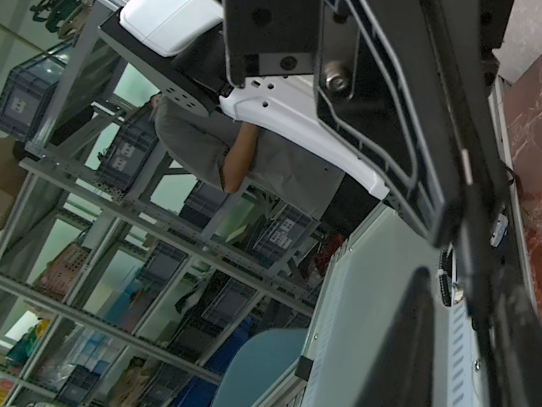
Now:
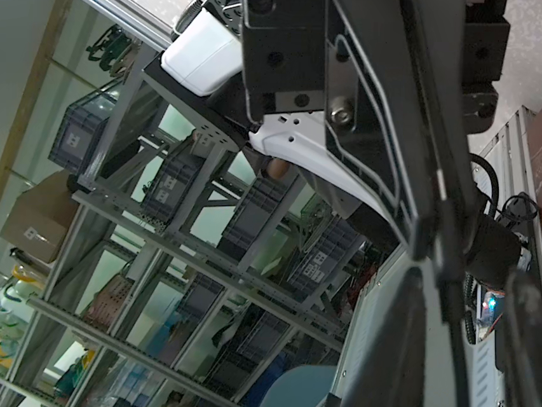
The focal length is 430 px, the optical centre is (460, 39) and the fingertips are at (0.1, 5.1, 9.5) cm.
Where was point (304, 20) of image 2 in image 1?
out of view
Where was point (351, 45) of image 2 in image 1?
[356, 5]
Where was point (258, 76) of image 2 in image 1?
[240, 35]
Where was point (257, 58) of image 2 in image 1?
[240, 15]
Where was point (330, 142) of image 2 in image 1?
[322, 110]
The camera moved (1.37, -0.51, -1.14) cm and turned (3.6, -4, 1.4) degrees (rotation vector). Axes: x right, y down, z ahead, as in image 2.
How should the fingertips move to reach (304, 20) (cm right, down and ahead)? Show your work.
Same point in image 1: out of view, so can't triangulate
Estimated depth: about 14.2 cm
Right of the camera = (x - centre x) * depth / focal length = (304 - 460) * 14.2 / 430 = -5.2 cm
Down from the camera = (y - centre y) * depth / focal length = (20 - 39) * 14.2 / 430 = -0.6 cm
Offset = (right, down, depth) - fingertips = (-5.2, -0.6, 14.2) - (0.1, 5.1, 9.5) = (-5.3, -5.7, 4.7) cm
Between the fingers? no
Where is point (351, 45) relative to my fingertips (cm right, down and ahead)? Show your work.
Same point in image 1: (356, 5)
Lens distortion: small
With the camera's turn undone = (356, 5) rotated by (-3.6, 4, -1.4) degrees = (387, 35)
Parallax in x = 387 - 351 = 36 px
Pixels from centre = 387 - 460 = -73 px
Depth = (focal length * move right - pixels from centre * move ahead) / parallax = (430 * 1.37 - (-73) * (-1.14)) / 36 = (589.1 - 83.22) / 36 = 505.88 / 36 = 14.1 cm
Right of the camera = (x - centre x) * depth / focal length = (351 - 460) * 14.1 / 430 = -3.6 cm
Down from the camera = (y - centre y) * depth / focal length = (45 - 39) * 14.1 / 430 = 0.2 cm
Offset = (right, down, depth) - fingertips = (-3.6, 0.2, 14.1) - (0.1, 5.1, 9.5) = (-3.7, -4.9, 4.6) cm
Between the fingers? no
